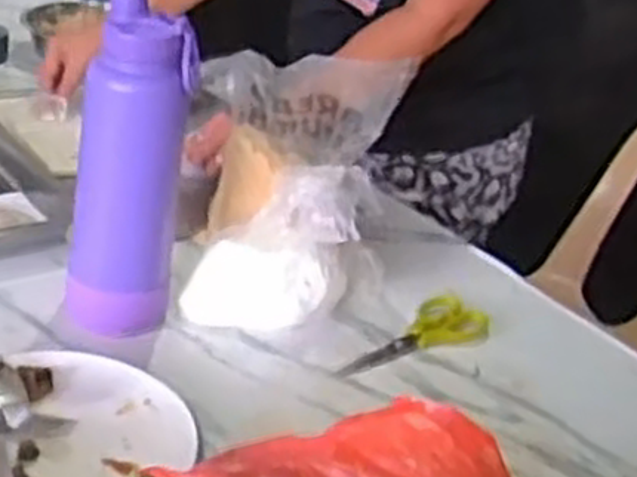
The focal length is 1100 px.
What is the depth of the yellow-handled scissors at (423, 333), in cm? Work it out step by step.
Edge pixels: (336, 371), (490, 329)
Real size across the line of sight ~ 14.6 cm
Apparent size = sqrt((490 - 336)**2 + (371 - 329)**2) = 160 px
Depth = focal length * real size / apparent size = 1100 * 14.6 / 160 = 100.4 cm
